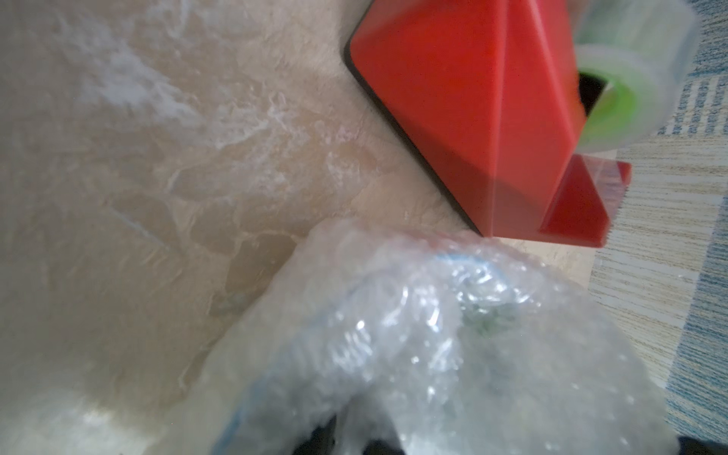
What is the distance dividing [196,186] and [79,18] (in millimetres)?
43

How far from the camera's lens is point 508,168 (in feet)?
0.36

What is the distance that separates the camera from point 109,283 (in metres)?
0.07

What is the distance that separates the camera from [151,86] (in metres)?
0.07

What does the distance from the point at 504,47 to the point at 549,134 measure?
1.48 inches

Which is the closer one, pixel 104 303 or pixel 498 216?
pixel 104 303

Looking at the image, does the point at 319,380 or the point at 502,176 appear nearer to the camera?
the point at 319,380

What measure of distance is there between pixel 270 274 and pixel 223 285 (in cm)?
1.7

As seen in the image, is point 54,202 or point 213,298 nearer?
point 54,202

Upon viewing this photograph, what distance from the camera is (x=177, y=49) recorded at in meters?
0.07

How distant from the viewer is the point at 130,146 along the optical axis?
7.0cm

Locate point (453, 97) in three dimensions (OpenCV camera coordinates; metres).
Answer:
(0.036, -0.041, 0.090)

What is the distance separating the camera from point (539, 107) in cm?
8.3

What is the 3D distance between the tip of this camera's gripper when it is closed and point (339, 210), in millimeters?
58

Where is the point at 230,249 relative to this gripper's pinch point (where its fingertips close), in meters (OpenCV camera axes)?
(-0.044, -0.041, -0.004)

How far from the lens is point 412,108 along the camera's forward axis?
102 millimetres

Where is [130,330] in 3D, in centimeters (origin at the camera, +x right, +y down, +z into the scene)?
(-7.0, 3.2, 8.0)

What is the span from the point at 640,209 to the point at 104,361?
66.5 centimetres

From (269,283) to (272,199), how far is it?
1.24 inches

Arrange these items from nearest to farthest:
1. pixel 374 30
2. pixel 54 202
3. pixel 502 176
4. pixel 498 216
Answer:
pixel 54 202
pixel 374 30
pixel 502 176
pixel 498 216

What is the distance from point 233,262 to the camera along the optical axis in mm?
92

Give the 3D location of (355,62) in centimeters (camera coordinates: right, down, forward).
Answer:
(0.1, -5.6, 9.7)

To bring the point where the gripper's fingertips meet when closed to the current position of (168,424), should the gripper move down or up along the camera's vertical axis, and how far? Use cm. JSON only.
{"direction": "down", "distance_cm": 1.9}

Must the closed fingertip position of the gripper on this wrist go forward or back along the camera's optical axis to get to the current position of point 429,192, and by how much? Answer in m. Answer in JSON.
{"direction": "forward", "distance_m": 0.045}

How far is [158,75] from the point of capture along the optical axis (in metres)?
0.07

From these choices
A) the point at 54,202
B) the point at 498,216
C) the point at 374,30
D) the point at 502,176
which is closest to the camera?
the point at 54,202

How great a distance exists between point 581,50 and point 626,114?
2.7cm
